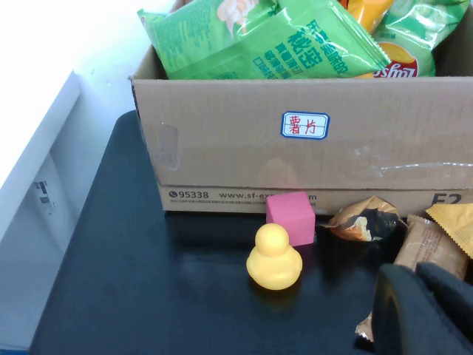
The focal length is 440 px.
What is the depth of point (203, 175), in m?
0.404
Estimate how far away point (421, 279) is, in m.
0.100
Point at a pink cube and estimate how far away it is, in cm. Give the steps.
Position in the image: (290, 217)
Edges: (266, 219), (315, 219)
Span in the image = 315 - 266 = 49 px
True span ≈ 4.3 cm
Depth = focal length * true span / span in the image = 440 * 4.3 / 49 = 38.6 cm
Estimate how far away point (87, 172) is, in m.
0.681
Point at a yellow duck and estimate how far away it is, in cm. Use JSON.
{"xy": [273, 259], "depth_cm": 36.4}
